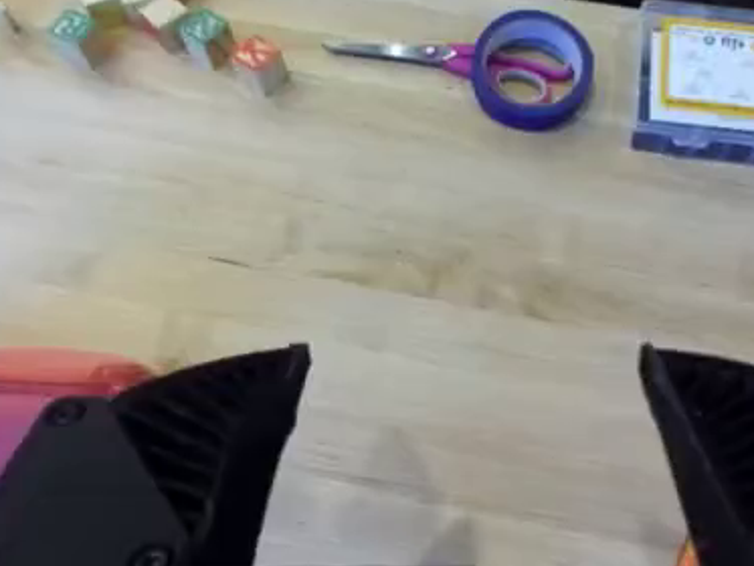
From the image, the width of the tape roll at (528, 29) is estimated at 9 centimeters.
